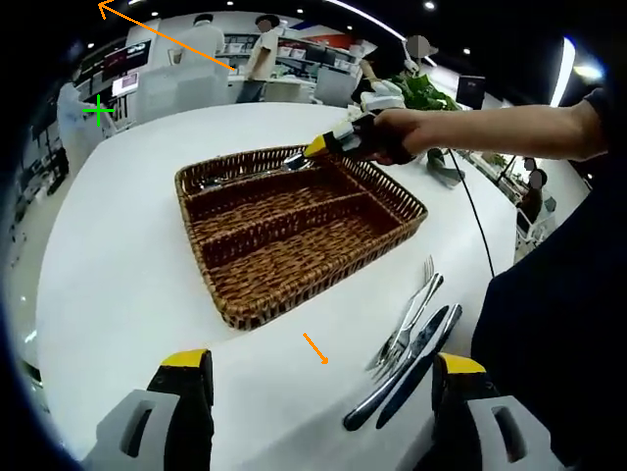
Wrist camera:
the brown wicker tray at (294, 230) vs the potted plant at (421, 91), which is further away The potted plant.
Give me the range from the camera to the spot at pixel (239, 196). 266 mm.
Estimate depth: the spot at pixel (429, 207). 452 mm.
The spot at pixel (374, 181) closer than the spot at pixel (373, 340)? No.
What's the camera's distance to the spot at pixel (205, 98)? 1542 mm.
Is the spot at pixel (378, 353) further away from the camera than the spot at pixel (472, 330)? No.
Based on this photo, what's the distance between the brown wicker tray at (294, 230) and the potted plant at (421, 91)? 629 mm.
